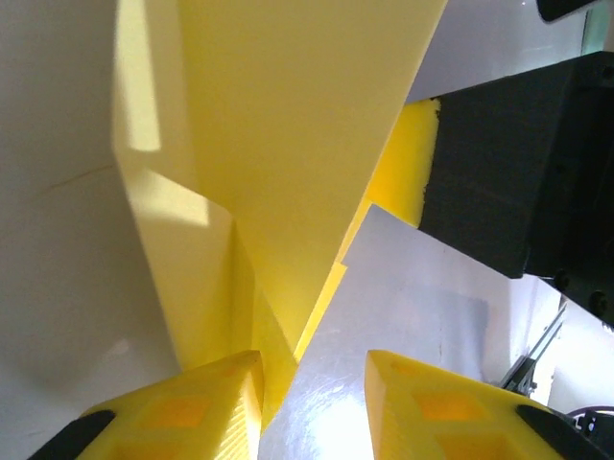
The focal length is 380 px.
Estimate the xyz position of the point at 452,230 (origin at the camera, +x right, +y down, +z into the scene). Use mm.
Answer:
(41, 0, 106)

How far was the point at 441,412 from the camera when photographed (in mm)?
70

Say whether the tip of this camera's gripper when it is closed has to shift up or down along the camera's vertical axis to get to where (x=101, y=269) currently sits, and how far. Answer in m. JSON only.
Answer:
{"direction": "up", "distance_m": 0.025}

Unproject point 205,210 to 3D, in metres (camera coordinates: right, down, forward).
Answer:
(-0.030, -0.006, 0.111)

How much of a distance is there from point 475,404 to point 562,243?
0.066m

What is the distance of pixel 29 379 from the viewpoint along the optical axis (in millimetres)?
86

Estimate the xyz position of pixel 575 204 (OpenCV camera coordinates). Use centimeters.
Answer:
(7.4, -0.7, 10.3)

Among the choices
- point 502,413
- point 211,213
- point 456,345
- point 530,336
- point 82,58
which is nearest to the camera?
point 502,413

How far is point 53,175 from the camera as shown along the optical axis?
82mm

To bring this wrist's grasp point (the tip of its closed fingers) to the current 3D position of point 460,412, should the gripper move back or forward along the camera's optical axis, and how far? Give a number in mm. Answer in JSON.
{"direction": "back", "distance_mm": 24}

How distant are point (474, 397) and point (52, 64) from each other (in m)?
0.107

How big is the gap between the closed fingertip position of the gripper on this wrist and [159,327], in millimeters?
46

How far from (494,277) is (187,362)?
0.937 ft

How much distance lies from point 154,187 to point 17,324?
4.3cm

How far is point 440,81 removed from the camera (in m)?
0.197

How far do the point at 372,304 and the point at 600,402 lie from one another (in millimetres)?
682

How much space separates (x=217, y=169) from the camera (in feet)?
0.350

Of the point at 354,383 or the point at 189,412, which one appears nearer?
the point at 189,412

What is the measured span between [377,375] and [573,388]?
2.522ft

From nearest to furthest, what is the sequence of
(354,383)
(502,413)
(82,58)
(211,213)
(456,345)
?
(502,413), (82,58), (211,213), (354,383), (456,345)

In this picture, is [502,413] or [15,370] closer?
[502,413]

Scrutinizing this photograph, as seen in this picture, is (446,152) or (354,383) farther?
(354,383)

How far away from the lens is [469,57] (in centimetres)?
21.7

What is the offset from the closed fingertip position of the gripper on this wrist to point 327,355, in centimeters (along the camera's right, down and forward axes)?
(0.7, 2.1, 7.4)

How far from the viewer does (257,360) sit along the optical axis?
0.280ft

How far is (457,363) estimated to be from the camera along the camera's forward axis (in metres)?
0.292

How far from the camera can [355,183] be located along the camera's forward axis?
3.82 inches
